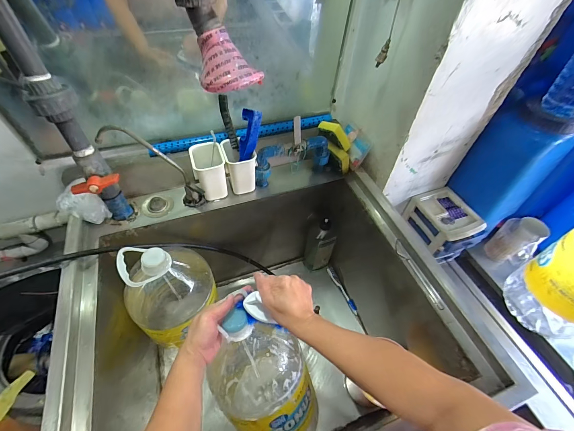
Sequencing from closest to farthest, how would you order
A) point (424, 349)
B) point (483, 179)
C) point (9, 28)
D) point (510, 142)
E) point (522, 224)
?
point (9, 28) < point (424, 349) < point (510, 142) < point (483, 179) < point (522, 224)

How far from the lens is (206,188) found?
0.67 meters

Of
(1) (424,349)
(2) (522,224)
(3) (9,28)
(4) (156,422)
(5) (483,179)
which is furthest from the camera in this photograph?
(2) (522,224)

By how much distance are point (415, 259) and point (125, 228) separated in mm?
659

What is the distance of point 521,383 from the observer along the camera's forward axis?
465 millimetres

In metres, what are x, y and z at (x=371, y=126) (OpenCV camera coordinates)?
(0.215, -0.228, 0.723)

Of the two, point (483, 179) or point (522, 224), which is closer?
point (483, 179)

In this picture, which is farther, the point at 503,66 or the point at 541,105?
the point at 541,105

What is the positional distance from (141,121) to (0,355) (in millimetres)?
702

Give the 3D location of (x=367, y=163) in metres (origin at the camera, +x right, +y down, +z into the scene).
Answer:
(0.223, -0.144, 0.786)

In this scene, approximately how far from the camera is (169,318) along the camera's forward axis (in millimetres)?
910

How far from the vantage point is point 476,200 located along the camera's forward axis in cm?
82.9

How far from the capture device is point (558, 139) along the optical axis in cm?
66.4

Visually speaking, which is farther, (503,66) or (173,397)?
(503,66)

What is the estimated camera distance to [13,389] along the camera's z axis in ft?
2.21

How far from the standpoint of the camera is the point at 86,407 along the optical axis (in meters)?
0.44

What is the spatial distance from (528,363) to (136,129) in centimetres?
115.2

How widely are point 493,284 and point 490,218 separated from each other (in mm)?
218

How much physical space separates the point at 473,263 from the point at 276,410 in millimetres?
792

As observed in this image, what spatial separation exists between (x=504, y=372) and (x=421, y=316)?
6.37 inches

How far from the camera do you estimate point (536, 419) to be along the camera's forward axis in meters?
0.67

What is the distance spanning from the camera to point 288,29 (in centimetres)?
61.7

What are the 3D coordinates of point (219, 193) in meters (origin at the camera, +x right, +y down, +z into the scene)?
(-0.168, -0.054, 0.703)
